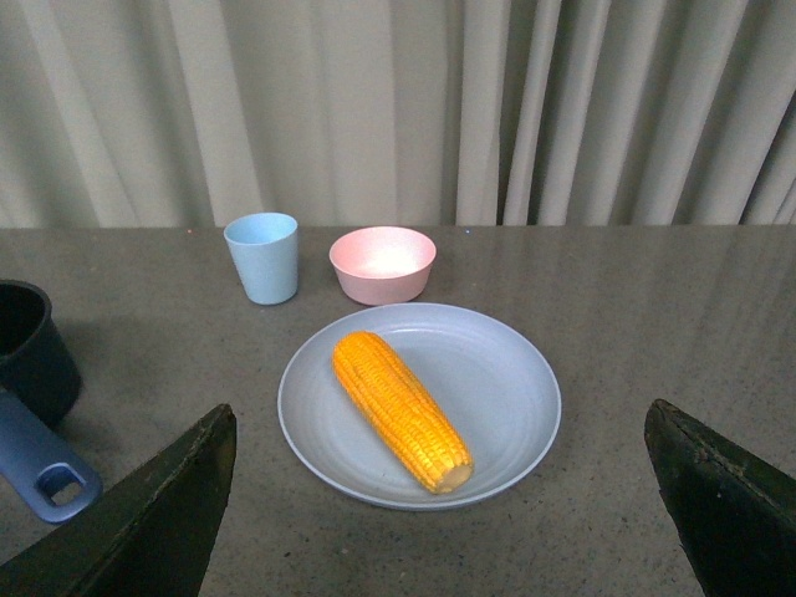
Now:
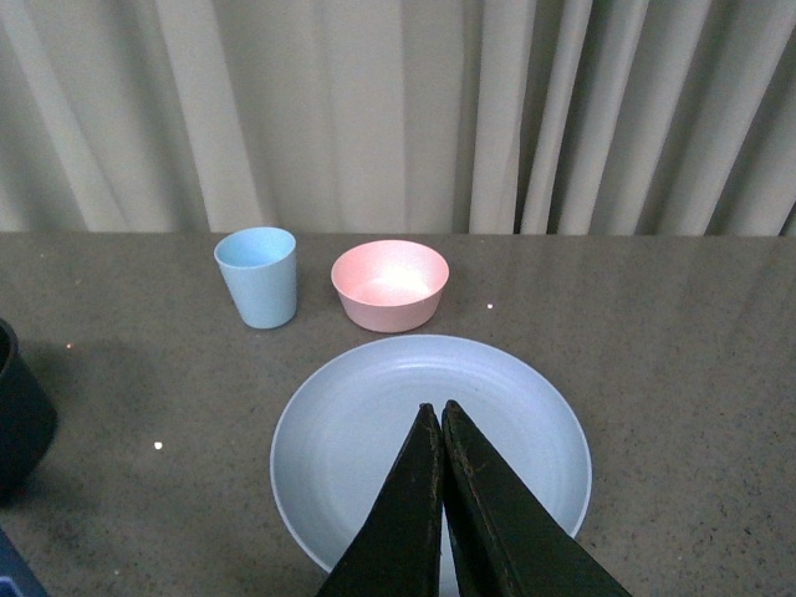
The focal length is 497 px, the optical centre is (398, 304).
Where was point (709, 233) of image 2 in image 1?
[676, 222]
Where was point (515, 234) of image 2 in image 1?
[498, 225]
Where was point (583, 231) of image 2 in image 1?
[561, 222]
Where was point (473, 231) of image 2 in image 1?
[459, 223]
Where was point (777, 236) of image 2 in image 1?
[737, 225]
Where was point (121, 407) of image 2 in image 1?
[139, 369]
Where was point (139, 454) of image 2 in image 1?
[158, 406]
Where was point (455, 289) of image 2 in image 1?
[443, 270]
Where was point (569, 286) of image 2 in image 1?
[546, 267]
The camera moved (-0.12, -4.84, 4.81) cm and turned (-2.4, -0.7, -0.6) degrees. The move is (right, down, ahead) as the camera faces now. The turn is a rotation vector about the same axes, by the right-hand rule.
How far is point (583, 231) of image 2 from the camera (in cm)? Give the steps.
In image 1: (561, 222)
Lens distortion: small
With the camera's turn undone = (561, 222) rotated by (2.4, 0.7, 0.6) degrees = (570, 202)
Disparity in y = 202 - 231 = -29 px
Pixels from centre = 202 - 304 = -102 px
Depth = (focal length * move down - pixels from centre * move ahead) / disparity = (497 * (-4.84) - (-102) * 4.81) / (-29) = (-2405.48 - (-490.62)) / (-29) = -1914.86 / (-29) = 66.0 cm
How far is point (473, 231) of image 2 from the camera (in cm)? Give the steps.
In image 1: (459, 223)
Lens distortion: small
With the camera's turn undone = (459, 223) rotated by (2.4, 0.7, 0.6) degrees = (467, 202)
Disparity in y = 202 - 231 = -29 px
Pixels from centre = 202 - 304 = -102 px
Depth = (focal length * move down - pixels from centre * move ahead) / disparity = (497 * (-4.84) - (-102) * 4.81) / (-29) = (-2405.48 - (-490.62)) / (-29) = -1914.86 / (-29) = 66.0 cm
